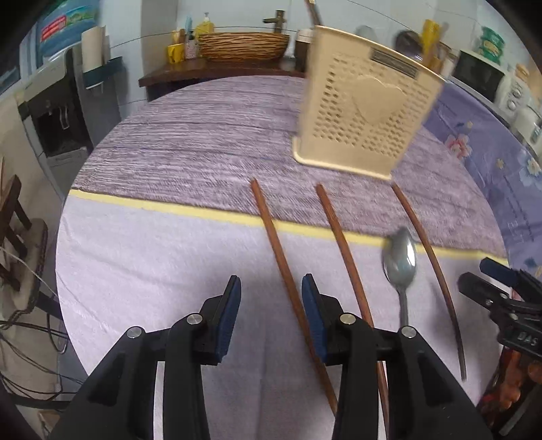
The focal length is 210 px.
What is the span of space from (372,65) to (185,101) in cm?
34.1

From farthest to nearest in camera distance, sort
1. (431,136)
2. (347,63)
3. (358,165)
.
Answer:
(431,136), (358,165), (347,63)

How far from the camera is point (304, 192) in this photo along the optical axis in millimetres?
201

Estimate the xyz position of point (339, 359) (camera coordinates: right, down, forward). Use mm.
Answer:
(25, 48, 62)

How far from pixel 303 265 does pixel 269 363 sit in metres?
0.076

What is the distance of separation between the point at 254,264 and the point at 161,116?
1.012 ft

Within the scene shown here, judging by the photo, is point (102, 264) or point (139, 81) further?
point (139, 81)

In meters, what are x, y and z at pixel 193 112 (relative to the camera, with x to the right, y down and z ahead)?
(-0.131, -0.190, 0.291)

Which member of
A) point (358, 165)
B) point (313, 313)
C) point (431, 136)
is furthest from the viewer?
point (431, 136)

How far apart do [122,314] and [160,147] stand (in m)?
0.205

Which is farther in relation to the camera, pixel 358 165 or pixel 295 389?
pixel 358 165

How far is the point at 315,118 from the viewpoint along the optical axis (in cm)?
18.2

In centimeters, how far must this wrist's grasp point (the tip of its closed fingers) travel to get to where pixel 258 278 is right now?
1.7

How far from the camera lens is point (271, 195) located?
0.194m

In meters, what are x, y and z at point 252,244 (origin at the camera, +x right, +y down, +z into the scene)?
(-0.015, 0.013, 0.161)

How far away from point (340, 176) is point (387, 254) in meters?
0.106

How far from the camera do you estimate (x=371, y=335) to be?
6.3 cm

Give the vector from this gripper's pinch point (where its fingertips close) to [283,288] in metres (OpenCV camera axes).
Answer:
(0.009, 0.008, 0.012)

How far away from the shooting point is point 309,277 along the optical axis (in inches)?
4.41

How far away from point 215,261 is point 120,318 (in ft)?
0.288

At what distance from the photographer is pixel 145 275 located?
13.3 centimetres

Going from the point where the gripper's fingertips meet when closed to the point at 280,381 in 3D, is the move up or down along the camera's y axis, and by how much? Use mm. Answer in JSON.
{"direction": "down", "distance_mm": 61}

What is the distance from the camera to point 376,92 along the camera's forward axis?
14.6 centimetres

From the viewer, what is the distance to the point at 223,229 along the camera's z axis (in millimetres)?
166

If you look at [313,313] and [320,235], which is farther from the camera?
[320,235]

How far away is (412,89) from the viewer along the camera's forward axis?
0.132 m

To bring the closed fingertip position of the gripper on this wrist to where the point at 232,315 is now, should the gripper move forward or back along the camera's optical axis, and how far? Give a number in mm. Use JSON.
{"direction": "back", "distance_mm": 40}
